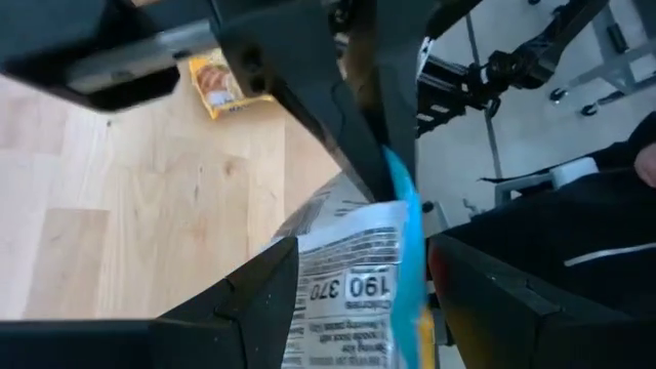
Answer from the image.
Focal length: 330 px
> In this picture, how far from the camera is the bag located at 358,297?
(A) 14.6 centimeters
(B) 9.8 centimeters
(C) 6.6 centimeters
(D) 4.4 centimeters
B
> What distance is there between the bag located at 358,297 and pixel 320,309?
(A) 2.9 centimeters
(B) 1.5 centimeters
B
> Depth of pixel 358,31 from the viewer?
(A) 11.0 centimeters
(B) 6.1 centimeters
A
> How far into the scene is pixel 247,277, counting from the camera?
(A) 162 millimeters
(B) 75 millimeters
B
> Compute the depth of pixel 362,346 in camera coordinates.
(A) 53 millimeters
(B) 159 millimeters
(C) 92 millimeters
C
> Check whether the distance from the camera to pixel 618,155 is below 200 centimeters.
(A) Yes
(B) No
A
